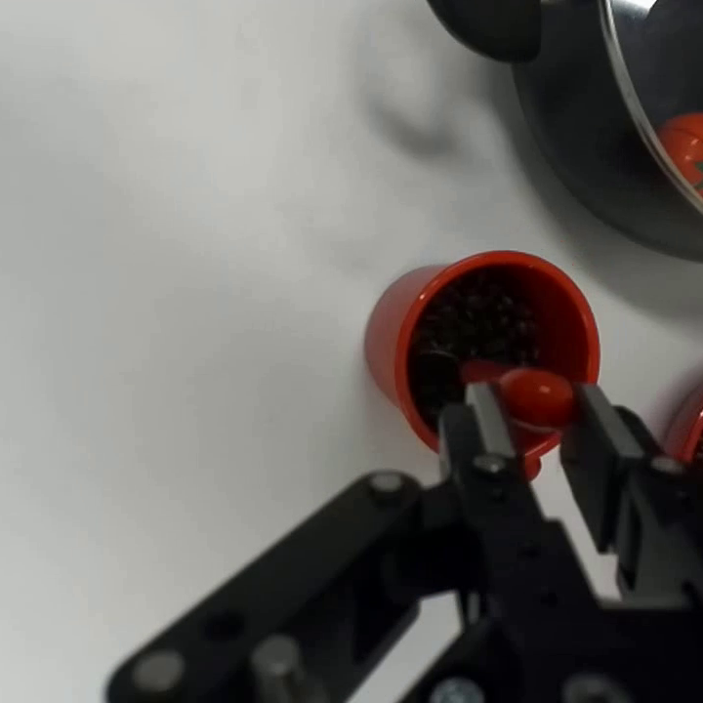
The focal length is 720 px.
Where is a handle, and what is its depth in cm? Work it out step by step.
Position in the image: (498, 35)
Opposite edges: (448, 31), (539, 31)
Span in the image = 539 - 448 = 91 px
Physical span ≈ 3.4 cm
Depth = focal length × physical span / span in the image = 720 × 3.4 / 91 = 26.9 cm
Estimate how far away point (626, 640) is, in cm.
8.1
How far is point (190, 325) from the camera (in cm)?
34.3
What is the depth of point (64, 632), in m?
0.35
